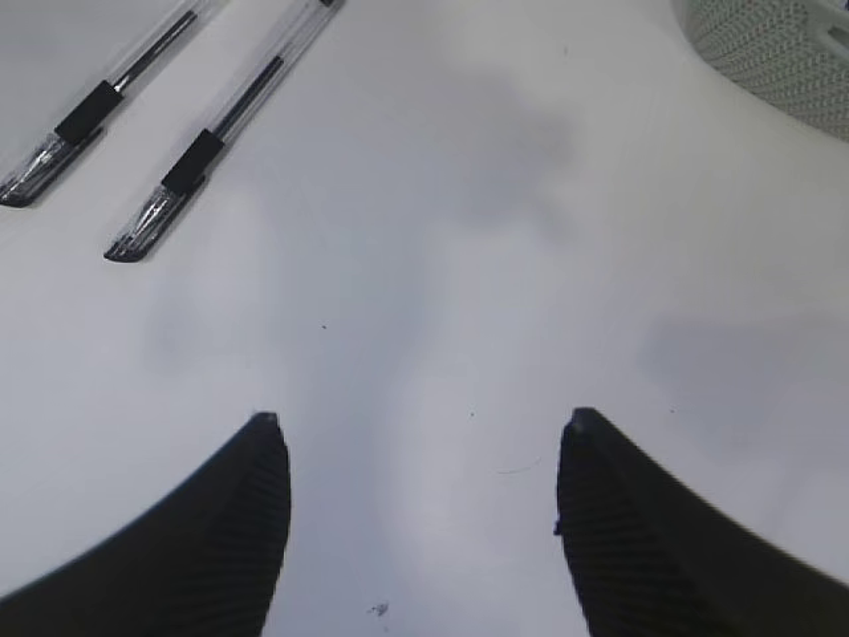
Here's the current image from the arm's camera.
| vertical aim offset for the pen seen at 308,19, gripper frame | up by 64 millimeters |
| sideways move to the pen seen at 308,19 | left by 44 millimeters |
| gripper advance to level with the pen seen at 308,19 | 209 millimeters |
